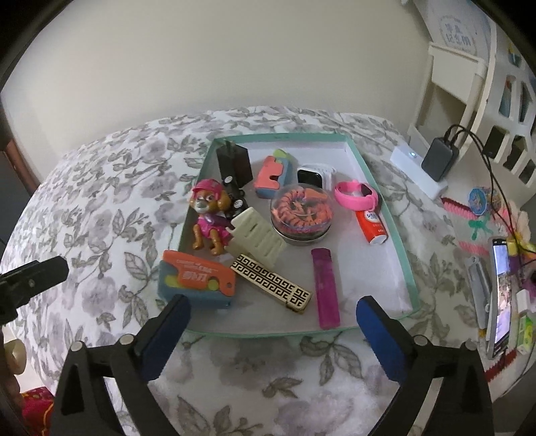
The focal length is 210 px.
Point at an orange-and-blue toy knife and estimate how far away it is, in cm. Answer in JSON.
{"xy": [198, 282], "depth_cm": 16.5}
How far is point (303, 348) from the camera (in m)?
0.164
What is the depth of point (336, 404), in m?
0.131
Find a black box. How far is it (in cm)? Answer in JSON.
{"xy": [235, 161], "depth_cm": 24.3}
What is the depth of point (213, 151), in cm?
30.3
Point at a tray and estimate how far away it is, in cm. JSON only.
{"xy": [407, 265], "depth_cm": 17.5}
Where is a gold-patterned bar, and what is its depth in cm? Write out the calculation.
Pixel: (273, 283)
Endpoints: (233, 262), (306, 304)
Span in the image = sqrt((306 - 233)^2 + (304 - 262)^2) = 84 px
True span: about 7.8 cm
Distance = focal length * true span / span in the image = 210 * 7.8 / 84 = 19.5 cm
